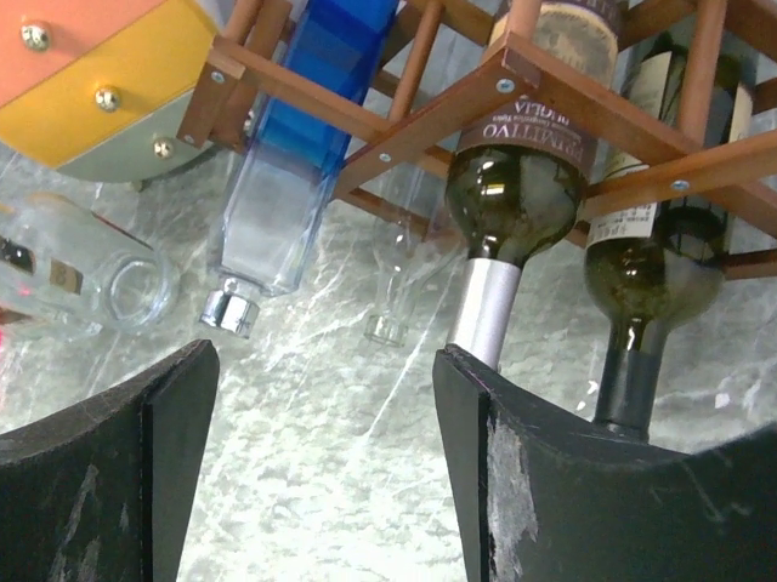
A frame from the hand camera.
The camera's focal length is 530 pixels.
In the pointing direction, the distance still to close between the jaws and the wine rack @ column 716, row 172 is four inches.
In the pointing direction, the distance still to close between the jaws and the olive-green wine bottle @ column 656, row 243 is five inches.
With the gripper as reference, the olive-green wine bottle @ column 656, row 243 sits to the right.
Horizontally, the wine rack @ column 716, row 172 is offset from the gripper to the right.
